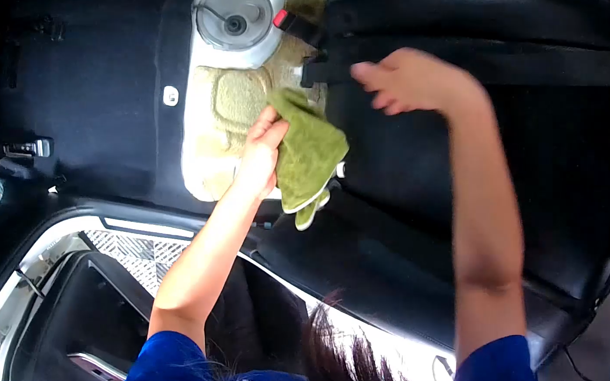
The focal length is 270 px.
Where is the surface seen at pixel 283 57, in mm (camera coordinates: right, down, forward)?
(-54, -354, 651)

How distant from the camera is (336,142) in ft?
1.163

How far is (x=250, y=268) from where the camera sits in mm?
770

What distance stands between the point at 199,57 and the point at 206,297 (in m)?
0.502

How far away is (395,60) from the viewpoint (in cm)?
25.1

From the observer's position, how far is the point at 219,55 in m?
0.535

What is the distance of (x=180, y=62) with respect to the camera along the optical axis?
0.510m

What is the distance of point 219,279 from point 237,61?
48.7cm

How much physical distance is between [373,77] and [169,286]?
36.5 centimetres

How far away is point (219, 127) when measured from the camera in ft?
2.011

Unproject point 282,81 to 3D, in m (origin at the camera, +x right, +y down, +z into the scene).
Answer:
(-0.058, -0.296, 0.688)

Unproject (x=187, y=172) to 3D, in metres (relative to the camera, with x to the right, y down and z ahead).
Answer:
(-0.306, -0.040, 0.654)

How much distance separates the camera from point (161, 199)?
720mm

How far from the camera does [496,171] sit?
20.3 cm

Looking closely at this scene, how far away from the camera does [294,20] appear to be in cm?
58.3
